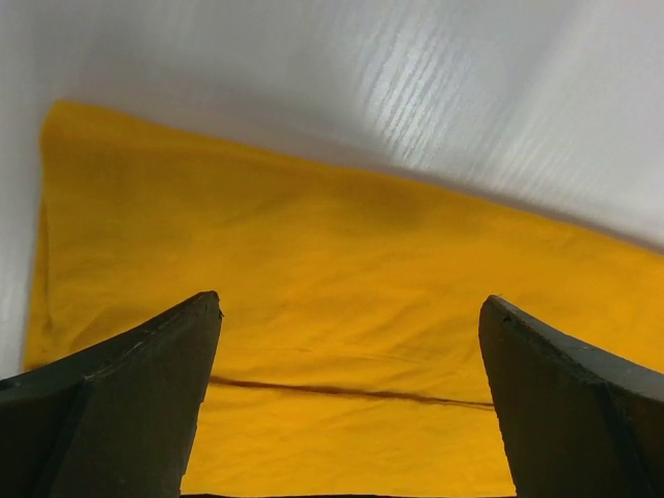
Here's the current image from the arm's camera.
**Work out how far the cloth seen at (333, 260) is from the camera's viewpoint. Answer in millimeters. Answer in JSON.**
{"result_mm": 190}

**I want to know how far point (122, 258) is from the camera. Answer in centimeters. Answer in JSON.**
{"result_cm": 17.0}

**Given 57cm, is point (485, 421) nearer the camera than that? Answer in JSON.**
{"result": true}

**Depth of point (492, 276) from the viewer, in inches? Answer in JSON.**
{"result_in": 8.4}

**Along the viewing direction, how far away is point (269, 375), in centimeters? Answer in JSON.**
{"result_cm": 22.2}

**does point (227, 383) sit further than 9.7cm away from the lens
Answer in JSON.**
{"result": true}

